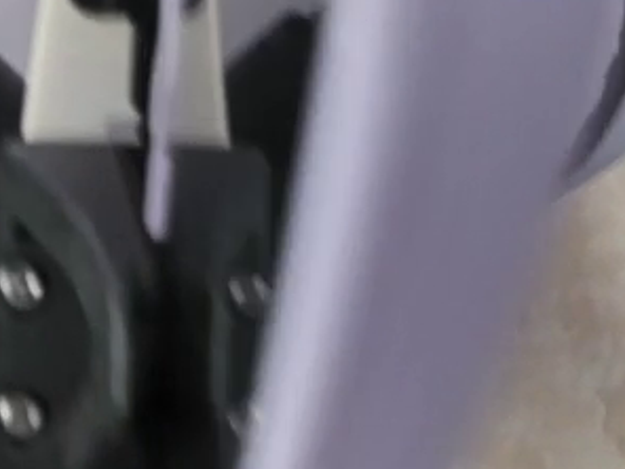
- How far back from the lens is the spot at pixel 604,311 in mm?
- 527 mm
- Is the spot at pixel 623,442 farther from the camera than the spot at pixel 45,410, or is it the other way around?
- the spot at pixel 623,442
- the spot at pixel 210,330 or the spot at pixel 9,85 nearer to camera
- the spot at pixel 210,330
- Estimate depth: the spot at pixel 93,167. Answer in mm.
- 171 mm
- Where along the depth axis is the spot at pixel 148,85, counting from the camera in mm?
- 203 mm
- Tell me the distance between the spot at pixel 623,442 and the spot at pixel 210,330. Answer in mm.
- 364 mm
